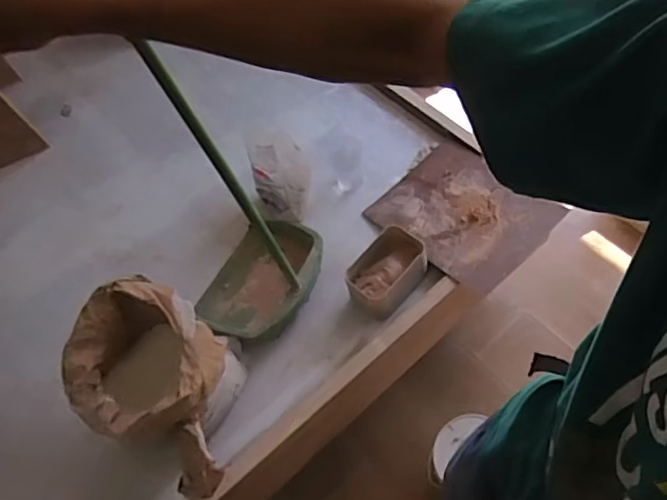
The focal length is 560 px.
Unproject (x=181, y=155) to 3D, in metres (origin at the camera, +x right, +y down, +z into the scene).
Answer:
(-0.390, -0.250, 1.591)

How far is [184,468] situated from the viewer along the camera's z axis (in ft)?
3.501

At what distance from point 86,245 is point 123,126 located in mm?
324

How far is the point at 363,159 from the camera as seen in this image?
56.97 inches

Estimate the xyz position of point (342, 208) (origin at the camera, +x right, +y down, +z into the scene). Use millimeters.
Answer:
(29, -102, 1397)

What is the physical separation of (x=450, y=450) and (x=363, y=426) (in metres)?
0.362

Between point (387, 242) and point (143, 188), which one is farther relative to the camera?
point (143, 188)

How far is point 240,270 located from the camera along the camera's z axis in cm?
134.7

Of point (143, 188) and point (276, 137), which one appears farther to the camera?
point (143, 188)

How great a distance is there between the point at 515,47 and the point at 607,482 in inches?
12.76

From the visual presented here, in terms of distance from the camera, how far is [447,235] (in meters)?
1.285

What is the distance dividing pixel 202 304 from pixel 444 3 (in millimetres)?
1061

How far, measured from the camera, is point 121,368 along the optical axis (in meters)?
1.115

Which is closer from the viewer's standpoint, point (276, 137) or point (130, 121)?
point (276, 137)

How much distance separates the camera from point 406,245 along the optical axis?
1.224 metres

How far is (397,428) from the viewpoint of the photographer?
59.43 inches

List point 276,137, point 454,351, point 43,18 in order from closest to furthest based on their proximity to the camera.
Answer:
point 43,18 < point 276,137 < point 454,351

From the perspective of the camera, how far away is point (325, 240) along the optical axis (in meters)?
1.340

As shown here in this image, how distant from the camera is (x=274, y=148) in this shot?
134.8 centimetres

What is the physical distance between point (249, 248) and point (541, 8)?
3.613 ft

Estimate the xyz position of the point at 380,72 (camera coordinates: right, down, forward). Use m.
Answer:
(0.036, -0.129, 0.409)

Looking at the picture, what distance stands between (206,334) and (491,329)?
0.844 m

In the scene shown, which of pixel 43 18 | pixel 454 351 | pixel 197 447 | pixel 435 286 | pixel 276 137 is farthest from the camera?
pixel 454 351
